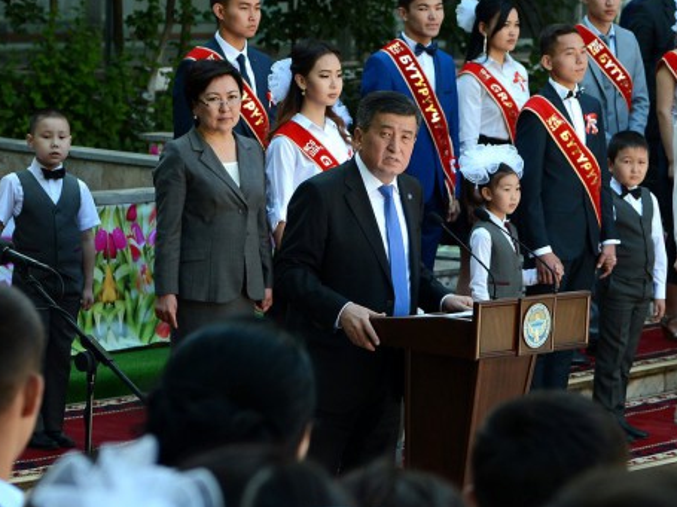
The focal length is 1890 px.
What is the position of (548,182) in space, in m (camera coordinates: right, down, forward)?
(0.84, -0.29, 7.59)

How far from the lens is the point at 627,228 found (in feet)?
25.5

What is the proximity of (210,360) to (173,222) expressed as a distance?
3727 mm

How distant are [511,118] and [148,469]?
6171mm

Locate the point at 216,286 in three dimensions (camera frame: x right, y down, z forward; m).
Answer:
(-0.41, 0.11, 6.39)

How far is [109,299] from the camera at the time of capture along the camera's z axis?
8.44 meters

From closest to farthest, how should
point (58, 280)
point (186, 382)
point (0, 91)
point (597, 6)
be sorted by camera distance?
point (186, 382) < point (58, 280) < point (597, 6) < point (0, 91)

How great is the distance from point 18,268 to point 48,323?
0.25 meters

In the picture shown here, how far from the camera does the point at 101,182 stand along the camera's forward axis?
33.1ft

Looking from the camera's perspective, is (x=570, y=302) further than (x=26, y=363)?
Yes

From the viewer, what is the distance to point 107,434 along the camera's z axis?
24.5 ft

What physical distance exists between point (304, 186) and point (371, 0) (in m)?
7.50

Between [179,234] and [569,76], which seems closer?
[179,234]

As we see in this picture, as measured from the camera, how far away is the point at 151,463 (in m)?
2.09

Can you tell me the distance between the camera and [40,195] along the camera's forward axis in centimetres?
714

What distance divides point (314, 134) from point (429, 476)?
4561mm

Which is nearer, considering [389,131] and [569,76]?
[389,131]

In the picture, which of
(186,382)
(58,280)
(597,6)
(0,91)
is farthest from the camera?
(0,91)

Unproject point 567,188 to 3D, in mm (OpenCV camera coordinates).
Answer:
(916, -262, 7565)

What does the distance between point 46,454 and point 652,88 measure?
4281mm

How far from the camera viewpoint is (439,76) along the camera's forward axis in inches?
318

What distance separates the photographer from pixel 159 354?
337 inches

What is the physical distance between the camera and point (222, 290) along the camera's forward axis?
21.0 feet
